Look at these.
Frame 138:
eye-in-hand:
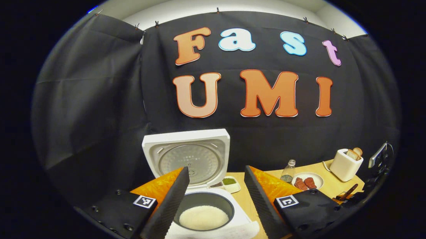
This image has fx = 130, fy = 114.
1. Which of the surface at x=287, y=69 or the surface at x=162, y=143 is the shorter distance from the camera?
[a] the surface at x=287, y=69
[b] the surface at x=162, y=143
b
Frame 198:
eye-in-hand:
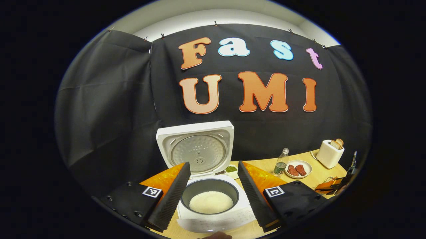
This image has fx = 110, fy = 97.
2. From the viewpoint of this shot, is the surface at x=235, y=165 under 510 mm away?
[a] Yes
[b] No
b
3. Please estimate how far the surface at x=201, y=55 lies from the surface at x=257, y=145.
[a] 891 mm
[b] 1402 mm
a
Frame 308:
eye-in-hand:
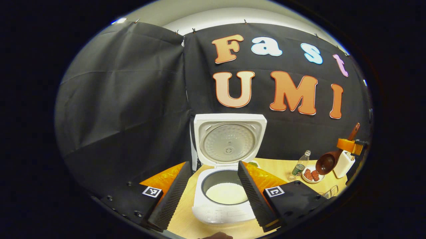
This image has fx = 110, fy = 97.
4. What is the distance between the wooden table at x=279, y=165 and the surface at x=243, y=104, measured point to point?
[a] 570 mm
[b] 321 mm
a
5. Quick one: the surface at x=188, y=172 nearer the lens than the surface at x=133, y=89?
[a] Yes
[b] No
a
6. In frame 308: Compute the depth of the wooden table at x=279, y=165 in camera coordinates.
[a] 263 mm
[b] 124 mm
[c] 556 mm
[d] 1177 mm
c
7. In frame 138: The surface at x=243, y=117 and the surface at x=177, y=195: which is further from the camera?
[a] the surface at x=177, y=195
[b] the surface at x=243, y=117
b
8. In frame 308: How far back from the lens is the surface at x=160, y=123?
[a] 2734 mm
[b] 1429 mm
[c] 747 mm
c
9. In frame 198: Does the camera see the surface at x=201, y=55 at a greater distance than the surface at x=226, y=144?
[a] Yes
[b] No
a
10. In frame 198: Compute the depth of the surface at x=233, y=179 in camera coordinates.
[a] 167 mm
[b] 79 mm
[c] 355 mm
c
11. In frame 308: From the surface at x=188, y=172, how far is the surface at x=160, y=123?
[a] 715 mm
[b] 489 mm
a
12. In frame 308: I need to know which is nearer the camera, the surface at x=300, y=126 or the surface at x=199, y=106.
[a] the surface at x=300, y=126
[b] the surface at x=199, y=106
a
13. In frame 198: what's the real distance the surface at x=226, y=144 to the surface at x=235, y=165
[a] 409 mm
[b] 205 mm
a
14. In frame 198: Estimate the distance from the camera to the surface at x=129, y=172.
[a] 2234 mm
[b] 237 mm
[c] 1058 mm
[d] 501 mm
d
